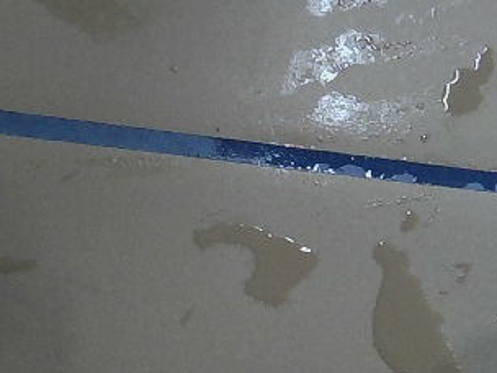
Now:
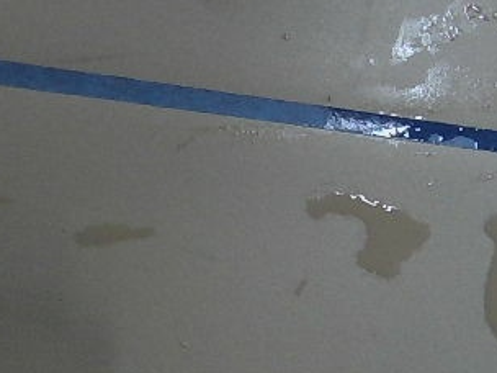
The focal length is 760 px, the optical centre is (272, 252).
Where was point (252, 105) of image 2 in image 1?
[139, 137]
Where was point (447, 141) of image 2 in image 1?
[336, 169]
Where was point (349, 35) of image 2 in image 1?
[238, 66]
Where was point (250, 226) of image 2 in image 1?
[136, 257]
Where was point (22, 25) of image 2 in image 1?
out of view
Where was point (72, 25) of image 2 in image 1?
out of view
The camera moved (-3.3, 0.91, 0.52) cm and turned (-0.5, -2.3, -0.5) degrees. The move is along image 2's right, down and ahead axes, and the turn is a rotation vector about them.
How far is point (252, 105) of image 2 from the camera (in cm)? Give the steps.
Match in image 1: (139, 137)
Lens distortion: small
Without the rotation = (139, 137) rotated by (0.5, 2.3, 0.5) degrees = (171, 130)
Disparity in x = 171 - 252 = -81 px
Pixels from centre = 171 - 272 = -101 px
Depth = (focal length * move right - pixels from centre * move ahead) / disparity = (760 * (-3.3) - (-101) * 0.52) / (-81) = (-2508 - (-52.52)) / (-81) = -2455.48 / (-81) = 30.3 cm
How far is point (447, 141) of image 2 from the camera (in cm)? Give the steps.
Match in image 1: (336, 169)
Lens distortion: small
Without the rotation = (336, 169) rotated by (0.5, 2.3, 0.5) degrees = (368, 163)
Disparity in x = 368 - 447 = -79 px
Pixels from centre = 368 - 272 = 96 px
Depth = (focal length * move right - pixels from centre * move ahead) / disparity = (760 * (-3.3) - 96 * 0.52) / (-79) = (-2508 - 49.92) / (-79) = -2557.92 / (-79) = 32.4 cm
